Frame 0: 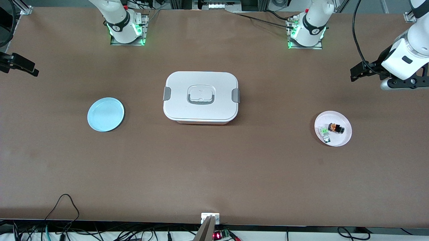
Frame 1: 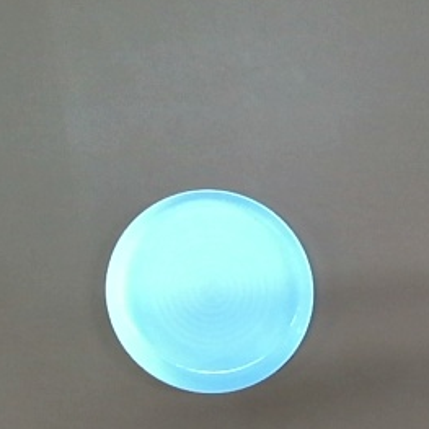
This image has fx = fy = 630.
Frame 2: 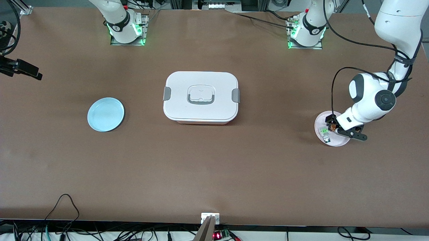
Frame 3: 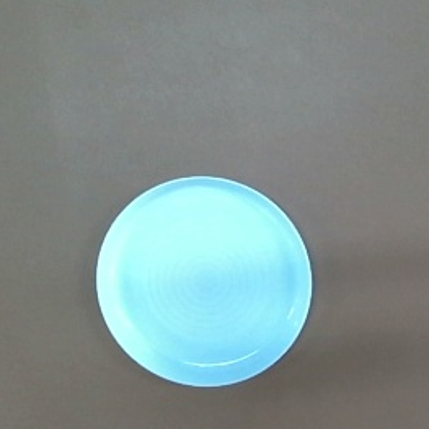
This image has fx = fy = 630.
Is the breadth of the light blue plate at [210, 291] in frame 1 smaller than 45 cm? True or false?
True.
